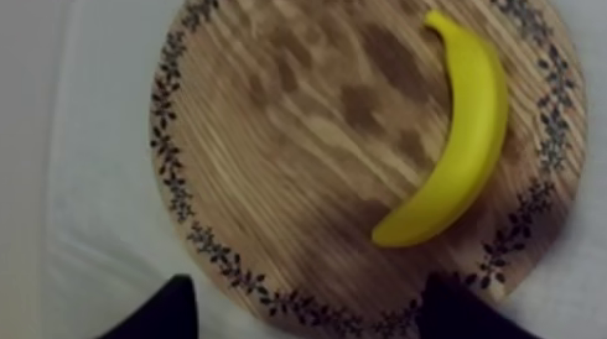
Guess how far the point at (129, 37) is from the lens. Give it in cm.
The point at (129, 37) sits about 37 centimetres away.
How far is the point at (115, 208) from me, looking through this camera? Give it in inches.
It's roughly 15 inches from the lens.
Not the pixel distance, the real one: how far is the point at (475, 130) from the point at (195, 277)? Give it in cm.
Around 24 centimetres, point to point.
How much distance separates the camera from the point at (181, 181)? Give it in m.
About 0.36 metres from the camera.
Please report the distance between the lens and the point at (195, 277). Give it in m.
The camera is 0.37 metres from the point at (195, 277).
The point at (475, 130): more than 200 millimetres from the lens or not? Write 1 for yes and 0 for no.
1
